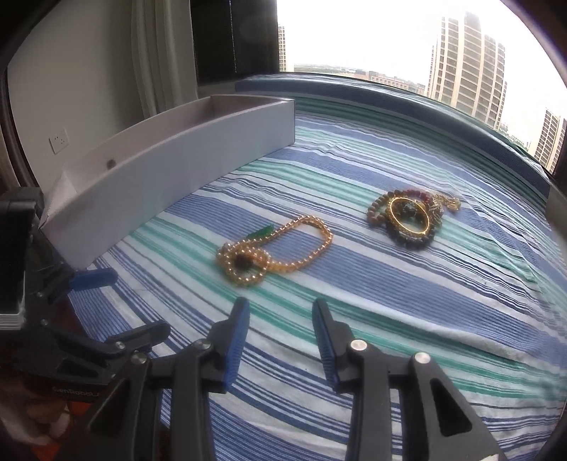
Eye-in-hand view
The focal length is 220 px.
Input: What's the camera's distance to the spot at (355, 289) (mm)? Reply in plain English.
Output: The spot at (355, 289) is at a depth of 191 mm.
Input: Could you estimate how far the spot at (364, 335) is from the camera (mm)? Reply in plain English.
Output: The estimated depth of the spot at (364, 335) from the camera is 160 mm.
Input: Depth estimate for the spot at (443, 323), please. [mm] Reply in plain English.
Output: From the lens, the spot at (443, 323) is about 155 mm away.
